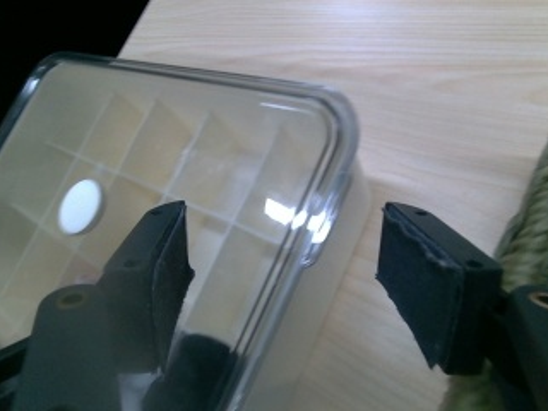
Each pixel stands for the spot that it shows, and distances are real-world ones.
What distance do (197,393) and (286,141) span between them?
0.469 ft

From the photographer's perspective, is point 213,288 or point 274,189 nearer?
point 213,288

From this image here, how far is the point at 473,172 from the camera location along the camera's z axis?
21.2cm

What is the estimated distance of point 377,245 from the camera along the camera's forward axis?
22.0 centimetres

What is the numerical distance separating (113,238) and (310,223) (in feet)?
0.561

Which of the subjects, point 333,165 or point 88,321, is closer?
point 88,321

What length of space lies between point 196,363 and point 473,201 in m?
0.167

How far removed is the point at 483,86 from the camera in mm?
225

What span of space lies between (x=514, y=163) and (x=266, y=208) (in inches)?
5.35

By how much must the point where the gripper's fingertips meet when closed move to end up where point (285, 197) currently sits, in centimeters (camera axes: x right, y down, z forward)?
(0.5, -1.1, 12.4)

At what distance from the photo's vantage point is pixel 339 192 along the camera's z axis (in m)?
0.163

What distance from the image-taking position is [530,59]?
21.9 centimetres

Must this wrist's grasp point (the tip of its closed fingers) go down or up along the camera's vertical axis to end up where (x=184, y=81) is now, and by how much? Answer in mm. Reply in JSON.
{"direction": "up", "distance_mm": 82}

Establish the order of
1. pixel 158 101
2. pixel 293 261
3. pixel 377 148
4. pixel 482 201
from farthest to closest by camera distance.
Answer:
pixel 158 101 → pixel 377 148 → pixel 482 201 → pixel 293 261

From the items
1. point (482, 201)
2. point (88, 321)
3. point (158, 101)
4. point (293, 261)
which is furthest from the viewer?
point (158, 101)

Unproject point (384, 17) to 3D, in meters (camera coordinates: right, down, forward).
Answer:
(0.079, -0.135, 0.271)

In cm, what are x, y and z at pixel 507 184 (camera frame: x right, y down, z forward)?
(12.3, -1.1, 20.3)

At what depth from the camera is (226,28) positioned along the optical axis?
0.344 meters

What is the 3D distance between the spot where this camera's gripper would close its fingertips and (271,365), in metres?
0.080

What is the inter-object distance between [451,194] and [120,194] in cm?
21.9

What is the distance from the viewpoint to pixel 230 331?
0.180 m

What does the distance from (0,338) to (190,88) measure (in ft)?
0.645

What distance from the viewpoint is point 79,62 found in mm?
287

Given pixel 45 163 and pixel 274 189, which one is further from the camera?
pixel 45 163

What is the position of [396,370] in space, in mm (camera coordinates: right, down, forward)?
(62, 85, 194)

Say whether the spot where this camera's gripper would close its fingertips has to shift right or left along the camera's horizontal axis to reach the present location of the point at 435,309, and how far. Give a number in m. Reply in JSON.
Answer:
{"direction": "right", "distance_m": 0.032}

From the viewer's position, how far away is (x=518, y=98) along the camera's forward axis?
0.214 m
